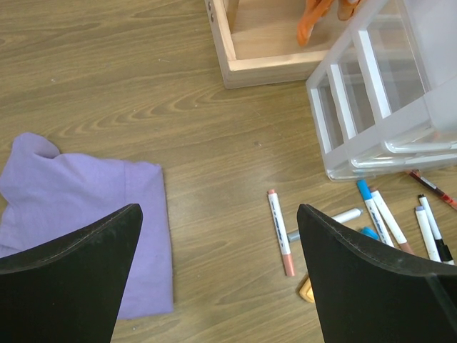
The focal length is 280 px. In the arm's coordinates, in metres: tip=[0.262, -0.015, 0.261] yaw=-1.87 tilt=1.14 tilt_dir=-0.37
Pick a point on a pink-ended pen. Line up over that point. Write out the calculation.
Pink-ended pen: at (273, 200)
Going straight down, the gripper lands at: (201, 235)
Error right in the image: about 0.101 m
Error up in the image: about 0.048 m
Image right, in the arm's axes = (cos(yaw), sin(yaw)) = (cos(-1.87), sin(-1.87)) = (-0.295, -0.956)
Image up, in the arm's axes = (-sin(yaw), cos(yaw)) = (0.956, -0.295)
Move = error right * image right + error up * image up = 0.101 * (-0.295, -0.956) + 0.048 * (0.956, -0.295) = (0.016, -0.111) m
New position = tip + move = (0.262, -0.015) + (0.016, -0.111) = (0.278, -0.126) m
Length of the move = sqrt(0.016^2 + (-0.111)^2) = 0.112 m
Lined up before moving (within 0.02 m)? 0.112 >= 0.02, so no
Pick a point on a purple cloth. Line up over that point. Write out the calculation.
Purple cloth: at (56, 192)
Going straight down, the gripper lands at: (201, 235)
Error right in the image: about -0.179 m
Error up in the image: about 0.047 m
Image right, in the arm's axes = (cos(yaw), sin(yaw)) = (cos(-1.87), sin(-1.87)) = (-0.295, -0.956)
Image up, in the arm's axes = (-sin(yaw), cos(yaw)) = (0.956, -0.295)
Move = error right * image right + error up * image up = -0.179 * (-0.295, -0.956) + 0.047 * (0.956, -0.295) = (0.098, 0.157) m
New position = tip + move = (0.262, -0.015) + (0.098, 0.157) = (0.360, 0.142) m
Length of the move = sqrt(0.098^2 + 0.157^2) = 0.185 m
Lined up before moving (within 0.02 m)? 0.185 >= 0.02, so no
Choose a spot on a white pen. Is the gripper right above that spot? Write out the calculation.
White pen: at (423, 221)
Going straight down, the gripper lands at: (201, 235)
Error right in the image: about 0.338 m
Error up in the image: about 0.020 m
Image right, in the arm's axes = (cos(yaw), sin(yaw)) = (cos(-1.87), sin(-1.87)) = (-0.295, -0.956)
Image up, in the arm's axes = (-sin(yaw), cos(yaw)) = (0.956, -0.295)
Move = error right * image right + error up * image up = 0.338 * (-0.295, -0.956) + 0.020 * (0.956, -0.295) = (-0.081, -0.329) m
New position = tip + move = (0.262, -0.015) + (-0.081, -0.329) = (0.181, -0.344) m
Length of the move = sqrt((-0.081)^2 + (-0.329)^2) = 0.339 m
Lined up (within 0.02 m)? 0.339 >= 0.02, so no
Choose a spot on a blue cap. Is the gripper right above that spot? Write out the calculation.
Blue cap: at (362, 185)
Going straight down, the gripper lands at: (201, 235)
Error right in the image: about 0.243 m
Error up in the image: about 0.074 m
Image right, in the arm's axes = (cos(yaw), sin(yaw)) = (cos(-1.87), sin(-1.87)) = (-0.295, -0.956)
Image up, in the arm's axes = (-sin(yaw), cos(yaw)) = (0.956, -0.295)
Move = error right * image right + error up * image up = 0.243 * (-0.295, -0.956) + 0.074 * (0.956, -0.295) = (-0.001, -0.254) m
New position = tip + move = (0.262, -0.015) + (-0.001, -0.254) = (0.261, -0.269) m
Length of the move = sqrt((-0.001)^2 + (-0.254)^2) = 0.254 m
Lined up (within 0.02 m)? 0.254 >= 0.02, so no
